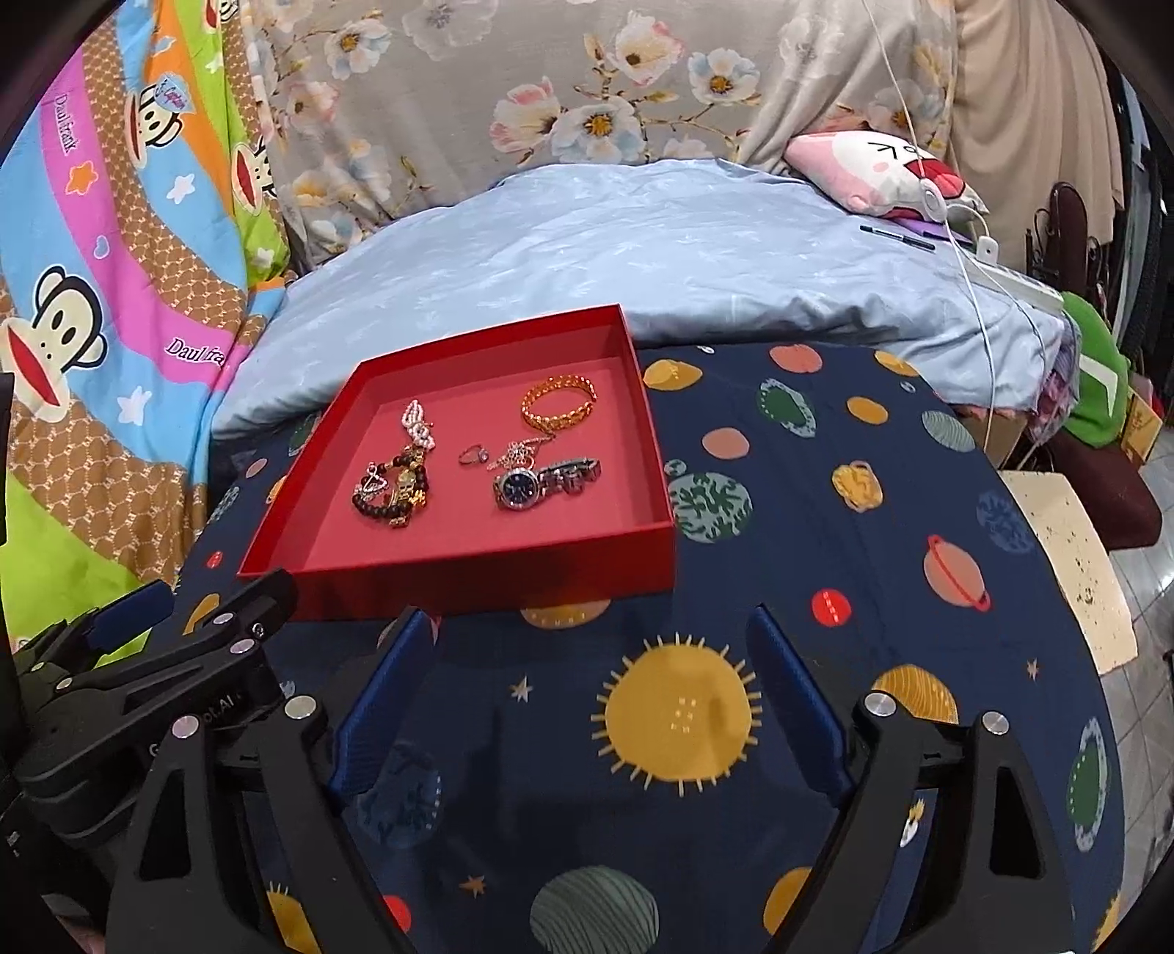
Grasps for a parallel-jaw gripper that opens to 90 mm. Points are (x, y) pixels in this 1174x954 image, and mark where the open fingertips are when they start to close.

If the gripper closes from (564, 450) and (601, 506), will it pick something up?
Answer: Yes

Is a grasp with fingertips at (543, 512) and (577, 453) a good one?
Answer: No

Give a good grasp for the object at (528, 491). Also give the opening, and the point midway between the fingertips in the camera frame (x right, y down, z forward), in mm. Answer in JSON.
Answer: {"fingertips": [[487, 502], [611, 466]], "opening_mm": 79, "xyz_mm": [-24, -6, 276]}

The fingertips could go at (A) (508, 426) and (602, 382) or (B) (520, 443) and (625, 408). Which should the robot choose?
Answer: A

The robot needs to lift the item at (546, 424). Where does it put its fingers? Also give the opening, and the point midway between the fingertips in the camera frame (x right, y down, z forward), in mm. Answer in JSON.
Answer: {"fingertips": [[510, 417], [608, 393]], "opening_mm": 77, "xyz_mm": [-23, -68, 340]}

